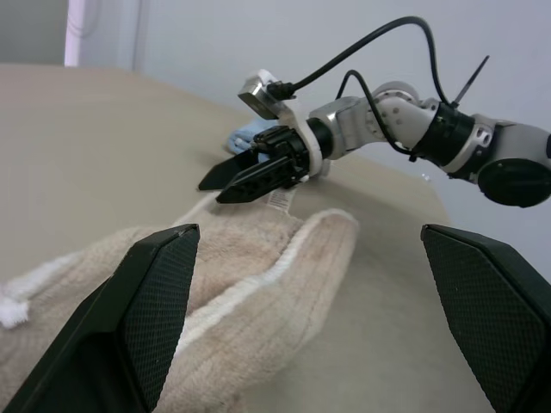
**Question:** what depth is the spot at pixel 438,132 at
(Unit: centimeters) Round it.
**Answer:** 33 cm

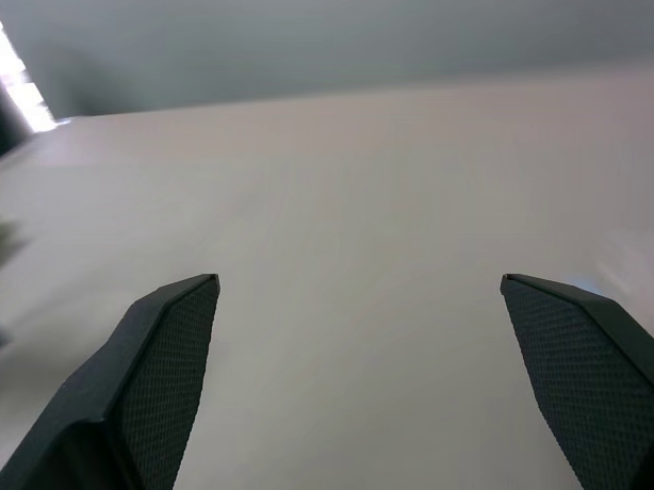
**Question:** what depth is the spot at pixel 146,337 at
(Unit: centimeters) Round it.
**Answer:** 7 cm

